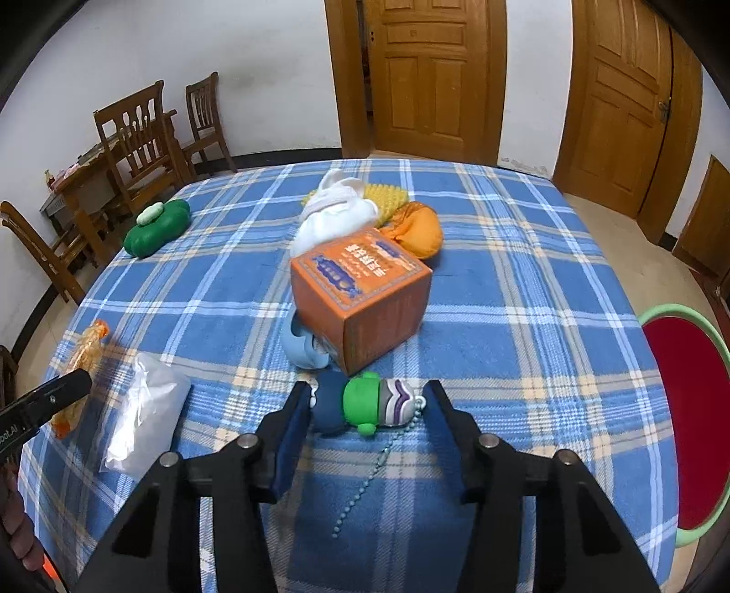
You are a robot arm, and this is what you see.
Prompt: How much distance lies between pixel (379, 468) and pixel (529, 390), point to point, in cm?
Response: 8.2 cm

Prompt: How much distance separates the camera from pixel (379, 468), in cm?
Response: 10.7 cm

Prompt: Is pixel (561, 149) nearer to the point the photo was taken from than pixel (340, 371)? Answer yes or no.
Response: no

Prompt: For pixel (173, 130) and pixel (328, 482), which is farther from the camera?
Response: pixel (173, 130)

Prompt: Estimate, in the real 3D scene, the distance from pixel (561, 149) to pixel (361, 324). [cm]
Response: 173.5 cm

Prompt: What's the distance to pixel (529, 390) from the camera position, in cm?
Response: 12.1 cm

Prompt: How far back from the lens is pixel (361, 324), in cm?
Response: 10.9 cm

